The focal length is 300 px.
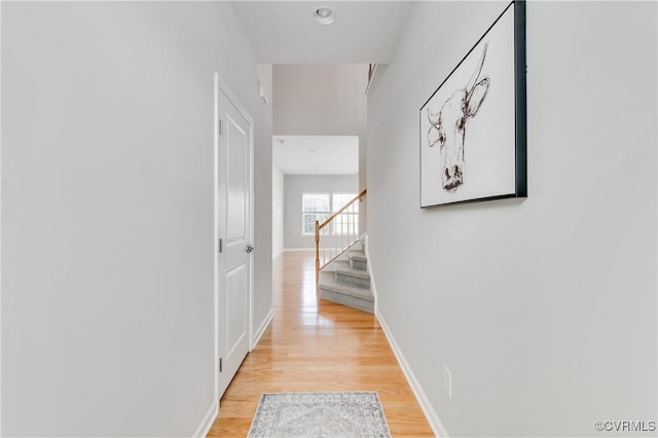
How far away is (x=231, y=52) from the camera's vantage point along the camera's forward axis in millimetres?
2031

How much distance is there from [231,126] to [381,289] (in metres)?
2.15

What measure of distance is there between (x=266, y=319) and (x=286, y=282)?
84.9 inches

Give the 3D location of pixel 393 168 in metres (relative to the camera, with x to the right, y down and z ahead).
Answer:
(0.56, -0.44, 2.63)

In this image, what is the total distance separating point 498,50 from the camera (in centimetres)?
100

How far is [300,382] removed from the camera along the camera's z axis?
208 centimetres

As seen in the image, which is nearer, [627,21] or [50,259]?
[627,21]

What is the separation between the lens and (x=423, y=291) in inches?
73.0

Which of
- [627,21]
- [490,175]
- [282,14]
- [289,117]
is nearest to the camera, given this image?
[627,21]

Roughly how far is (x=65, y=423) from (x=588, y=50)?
1526 mm

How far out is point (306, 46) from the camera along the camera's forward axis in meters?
2.57

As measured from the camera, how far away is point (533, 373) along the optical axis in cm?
89

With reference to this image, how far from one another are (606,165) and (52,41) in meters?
1.29

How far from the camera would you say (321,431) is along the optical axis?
162cm

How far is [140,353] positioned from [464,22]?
181 centimetres

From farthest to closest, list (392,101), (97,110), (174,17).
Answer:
(392,101), (174,17), (97,110)

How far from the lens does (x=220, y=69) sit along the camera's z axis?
183 centimetres

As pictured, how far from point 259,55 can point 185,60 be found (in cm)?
148

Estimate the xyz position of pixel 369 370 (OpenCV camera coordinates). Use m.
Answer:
(0.30, 1.12, 2.25)

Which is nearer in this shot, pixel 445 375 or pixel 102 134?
pixel 102 134

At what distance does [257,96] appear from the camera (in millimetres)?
2752

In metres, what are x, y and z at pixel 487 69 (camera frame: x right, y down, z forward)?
(0.55, -0.52, 1.06)

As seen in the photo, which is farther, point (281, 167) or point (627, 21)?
point (281, 167)
